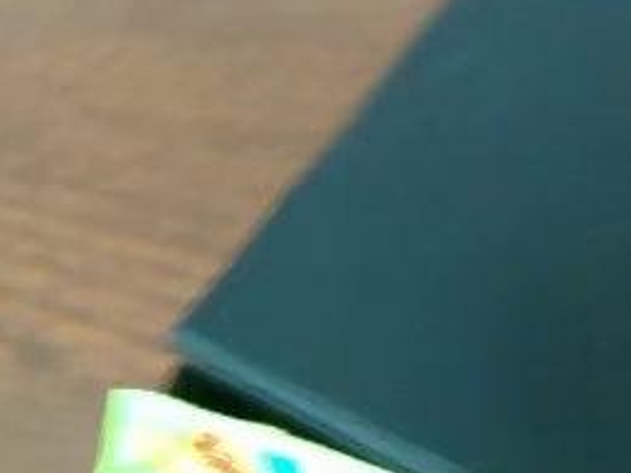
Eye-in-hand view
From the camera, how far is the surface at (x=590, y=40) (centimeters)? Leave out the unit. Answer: 25.8
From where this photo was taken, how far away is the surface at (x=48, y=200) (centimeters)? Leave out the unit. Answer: 31.1
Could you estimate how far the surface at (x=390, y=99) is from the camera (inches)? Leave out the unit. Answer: 10.2
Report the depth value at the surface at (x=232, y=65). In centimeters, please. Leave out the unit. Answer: 30.7
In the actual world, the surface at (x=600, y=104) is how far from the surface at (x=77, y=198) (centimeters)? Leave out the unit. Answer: 18.7
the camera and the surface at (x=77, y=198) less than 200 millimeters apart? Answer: no
